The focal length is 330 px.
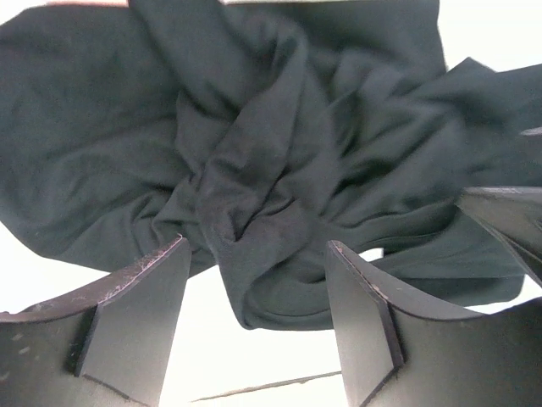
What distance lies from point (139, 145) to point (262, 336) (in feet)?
0.555

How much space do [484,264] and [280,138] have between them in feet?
0.520

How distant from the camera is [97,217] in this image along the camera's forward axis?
22.8 centimetres

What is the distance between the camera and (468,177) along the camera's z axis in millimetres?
211

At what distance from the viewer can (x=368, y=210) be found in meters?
0.206

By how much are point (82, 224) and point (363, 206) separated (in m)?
0.189

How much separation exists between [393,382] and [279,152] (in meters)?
0.143

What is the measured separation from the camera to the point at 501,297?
224 millimetres

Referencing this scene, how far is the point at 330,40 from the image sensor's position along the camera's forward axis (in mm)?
226

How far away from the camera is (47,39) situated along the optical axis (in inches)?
7.86

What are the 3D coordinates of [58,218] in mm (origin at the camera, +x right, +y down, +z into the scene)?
(-139, 6, 218)

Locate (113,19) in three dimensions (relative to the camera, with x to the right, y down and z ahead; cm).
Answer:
(-9.5, -11.7, 20.2)

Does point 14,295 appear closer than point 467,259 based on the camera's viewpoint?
No

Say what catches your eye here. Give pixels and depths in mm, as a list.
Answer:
- t-shirt (254, 153): 193 mm

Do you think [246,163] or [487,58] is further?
[487,58]

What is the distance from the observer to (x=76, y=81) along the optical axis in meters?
0.208

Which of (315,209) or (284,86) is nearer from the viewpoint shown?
(284,86)

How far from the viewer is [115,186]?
225 millimetres
